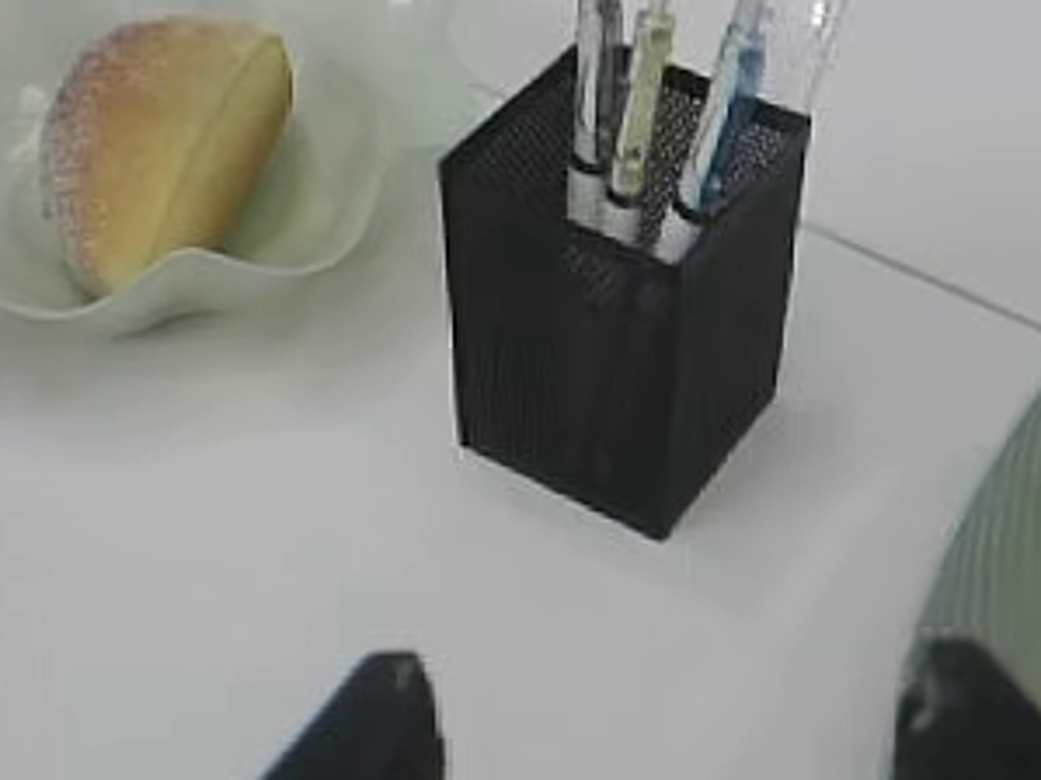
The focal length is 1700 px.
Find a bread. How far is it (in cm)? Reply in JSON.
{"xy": [165, 123], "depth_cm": 52.1}
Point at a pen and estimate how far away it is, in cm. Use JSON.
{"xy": [652, 29], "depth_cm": 45.5}
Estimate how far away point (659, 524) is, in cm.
48.0
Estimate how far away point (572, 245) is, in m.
0.424
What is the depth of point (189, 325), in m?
0.541
